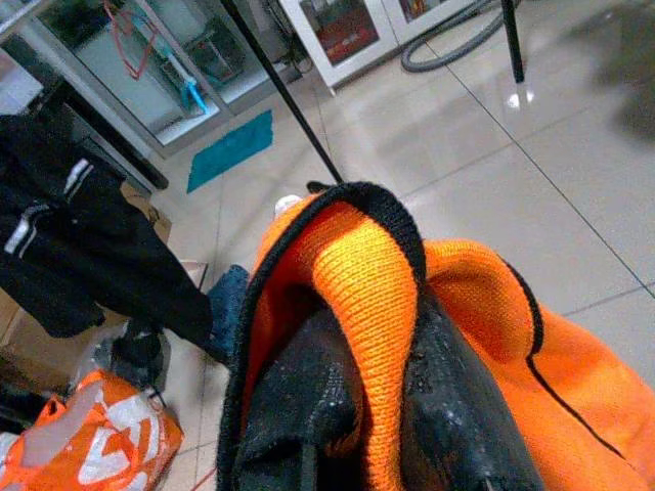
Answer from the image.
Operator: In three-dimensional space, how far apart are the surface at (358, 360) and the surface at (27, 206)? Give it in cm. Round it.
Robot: Roughly 89 cm
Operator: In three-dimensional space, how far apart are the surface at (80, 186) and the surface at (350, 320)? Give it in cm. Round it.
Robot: Roughly 96 cm
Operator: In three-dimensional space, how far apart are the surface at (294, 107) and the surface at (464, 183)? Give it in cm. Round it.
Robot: Roughly 51 cm
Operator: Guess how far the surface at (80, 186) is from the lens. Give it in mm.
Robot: Roughly 859 mm
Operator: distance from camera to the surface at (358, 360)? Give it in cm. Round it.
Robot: Roughly 6 cm
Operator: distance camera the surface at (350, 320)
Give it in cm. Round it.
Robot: Roughly 6 cm
